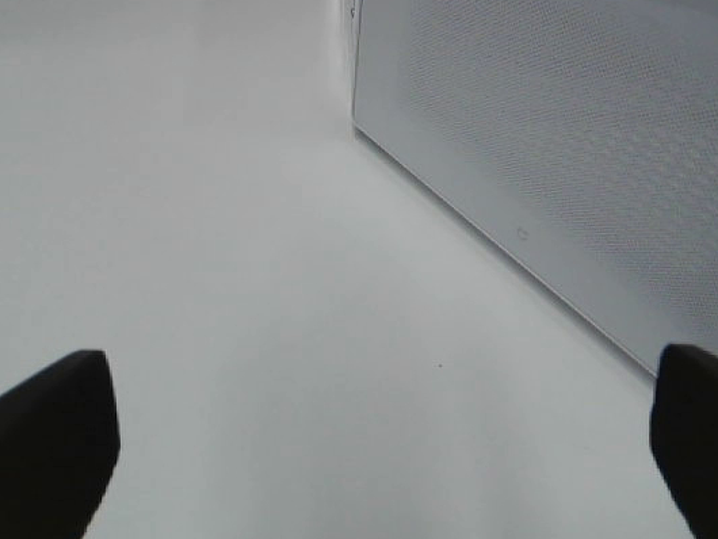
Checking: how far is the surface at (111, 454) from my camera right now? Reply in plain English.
The z-distance from the camera to the surface at (111, 454) is 12.3 cm.
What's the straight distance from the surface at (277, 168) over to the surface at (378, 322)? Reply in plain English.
The surface at (277, 168) and the surface at (378, 322) sit about 15.8 cm from each other.
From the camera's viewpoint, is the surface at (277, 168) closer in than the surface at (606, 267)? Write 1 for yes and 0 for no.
0
